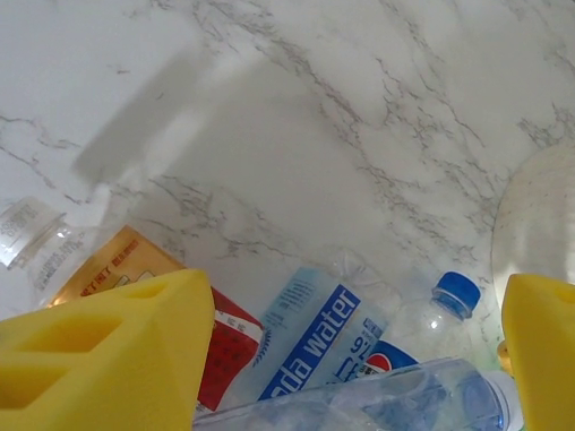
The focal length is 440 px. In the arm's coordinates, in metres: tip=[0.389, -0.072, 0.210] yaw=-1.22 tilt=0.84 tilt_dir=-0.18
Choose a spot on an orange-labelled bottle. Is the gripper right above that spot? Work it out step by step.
Orange-labelled bottle: pixel (118, 270)
Spot straight below the gripper: (199, 257)
Offset right in the image ≈ -0.044 m
Offset up in the image ≈ -0.003 m
Image right, in the arm's axes = (cos(yaw), sin(yaw)) = (cos(-1.22), sin(-1.22)) = (0.344, -0.939)
Image up, in the arm's axes = (-sin(yaw), cos(yaw)) = (0.939, 0.344)
Move = offset right × image right + offset up × image up = -0.044 × (0.344, -0.939) + (-0.003) × (0.939, 0.344) = (-0.018, 0.040) m
Target = tip + move = (0.389, -0.072) + (-0.018, 0.040) = (0.371, -0.032) m
Length of the move = √((-0.018)² + 0.040²) = 0.044 m
Lined up (within 0.02 m)? 0.044 ≥ 0.02, so no
